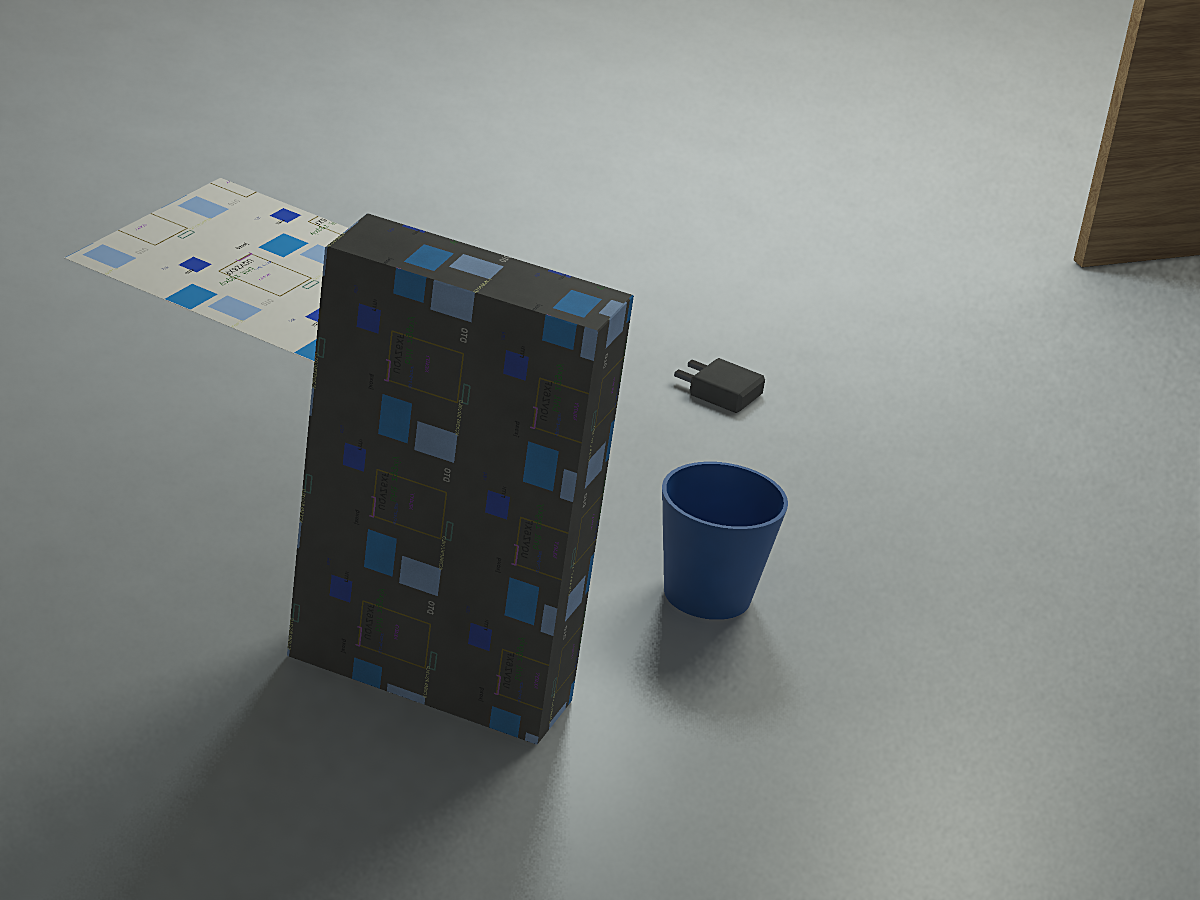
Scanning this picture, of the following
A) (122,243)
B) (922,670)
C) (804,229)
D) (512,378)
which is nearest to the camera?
(512,378)

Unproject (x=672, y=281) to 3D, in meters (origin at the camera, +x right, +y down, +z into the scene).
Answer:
(0.061, -0.142, 2.514)

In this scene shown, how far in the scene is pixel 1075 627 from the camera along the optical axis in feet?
6.977

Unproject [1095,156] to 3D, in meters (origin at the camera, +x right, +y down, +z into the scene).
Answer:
(0.475, -0.281, 2.859)

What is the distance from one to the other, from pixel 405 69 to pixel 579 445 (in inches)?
42.96

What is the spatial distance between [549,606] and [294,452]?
39.1 cm

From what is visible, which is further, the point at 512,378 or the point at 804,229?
the point at 804,229

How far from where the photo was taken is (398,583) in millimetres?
1907

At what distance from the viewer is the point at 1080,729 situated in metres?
2.016

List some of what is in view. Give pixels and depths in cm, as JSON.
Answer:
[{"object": "box", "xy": [454, 473], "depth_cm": 185.3}, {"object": "plug", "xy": [723, 384], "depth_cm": 233.2}]

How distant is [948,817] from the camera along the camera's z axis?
191.1 centimetres

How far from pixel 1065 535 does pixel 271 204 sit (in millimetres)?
750

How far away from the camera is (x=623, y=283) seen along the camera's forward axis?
8.200 feet

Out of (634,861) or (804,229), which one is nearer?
(634,861)

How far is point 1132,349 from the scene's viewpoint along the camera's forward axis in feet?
8.256

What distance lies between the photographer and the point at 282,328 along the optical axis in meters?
2.354

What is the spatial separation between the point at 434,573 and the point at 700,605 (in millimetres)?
249

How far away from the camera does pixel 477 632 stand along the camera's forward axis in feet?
6.230
